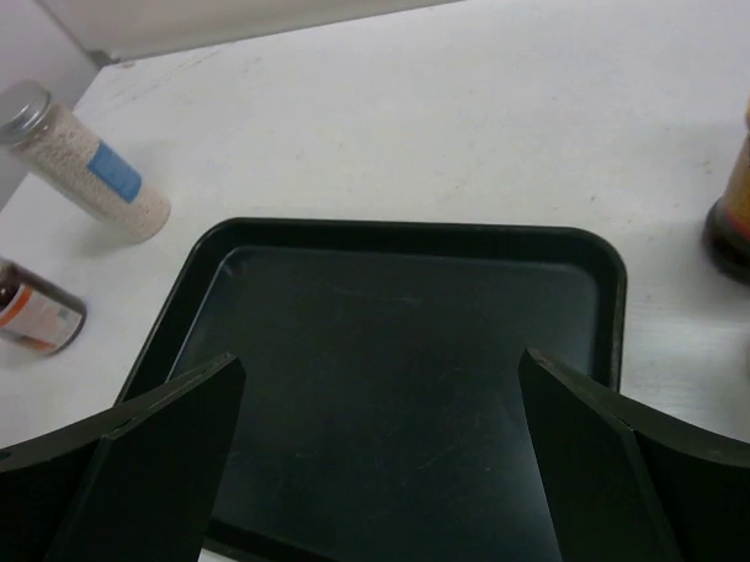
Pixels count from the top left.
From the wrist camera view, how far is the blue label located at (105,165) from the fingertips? 39.5 cm
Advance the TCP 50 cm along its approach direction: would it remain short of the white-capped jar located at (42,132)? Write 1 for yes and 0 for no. 0
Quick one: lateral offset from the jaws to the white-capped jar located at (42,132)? 27.0 cm left
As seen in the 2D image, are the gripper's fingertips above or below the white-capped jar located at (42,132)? below
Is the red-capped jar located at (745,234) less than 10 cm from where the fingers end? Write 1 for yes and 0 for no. 0
